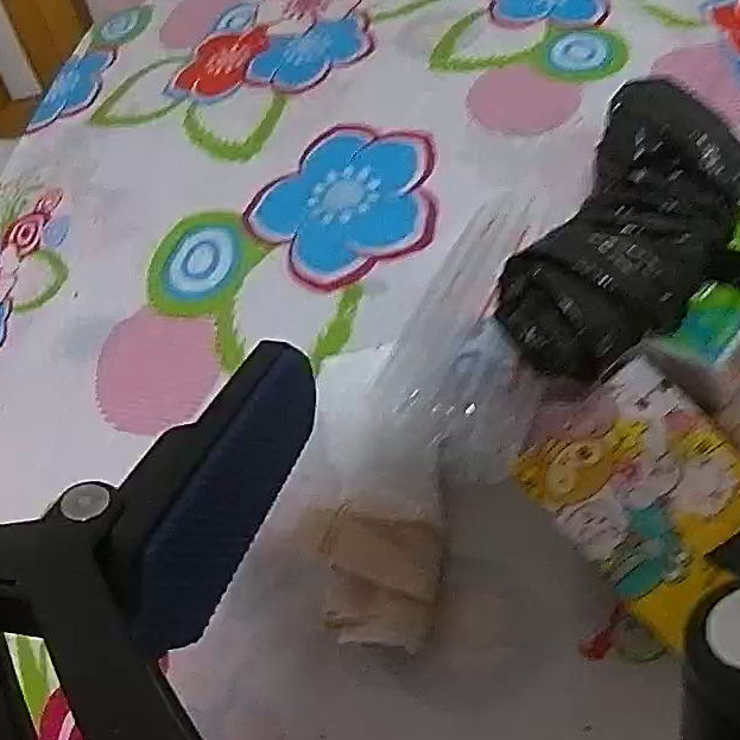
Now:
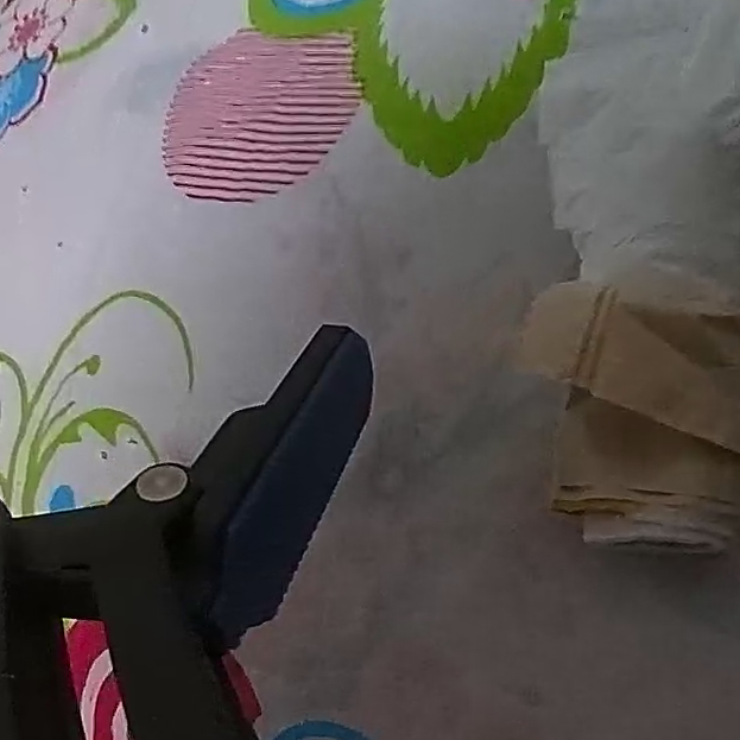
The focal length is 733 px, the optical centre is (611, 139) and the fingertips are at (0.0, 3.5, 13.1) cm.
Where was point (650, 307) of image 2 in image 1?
[367, 515]
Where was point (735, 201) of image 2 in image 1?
[425, 455]
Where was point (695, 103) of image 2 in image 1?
[393, 399]
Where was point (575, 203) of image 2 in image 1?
[337, 450]
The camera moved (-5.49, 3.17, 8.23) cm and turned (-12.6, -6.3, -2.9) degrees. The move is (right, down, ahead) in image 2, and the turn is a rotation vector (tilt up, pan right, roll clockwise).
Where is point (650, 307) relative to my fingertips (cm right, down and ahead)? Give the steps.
In image 1: (367, 515)
Lens distortion: too large to triangulate
Estimated depth ≈ 11.1 cm
Right of the camera = (x - centre x) * depth / focal length = (650 - 611) * 11.1 / 733 = 0.6 cm
Down from the camera = (y - centre y) * depth / focal length = (307 - 139) * 11.1 / 733 = 2.5 cm
Offset = (right, down, depth) - fingertips = (0.6, 2.5, 11.1) - (0.0, 3.5, 13.1) = (0.6, -1.0, -2.0) cm
Between the fingers? maybe
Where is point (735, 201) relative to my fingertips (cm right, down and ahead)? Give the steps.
In image 1: (425, 455)
Lens distortion: too large to triangulate
Estimated depth ≈ 12.7 cm
Right of the camera = (x - centre x) * depth / focal length = (735 - 611) * 12.7 / 733 = 2.1 cm
Down from the camera = (y - centre y) * depth / focal length = (201 - 139) * 12.7 / 733 = 1.1 cm
Offset = (right, down, depth) - fingertips = (2.1, 1.1, 12.7) - (0.0, 3.5, 13.1) = (2.1, -2.4, -0.4) cm
Between the fingers? no
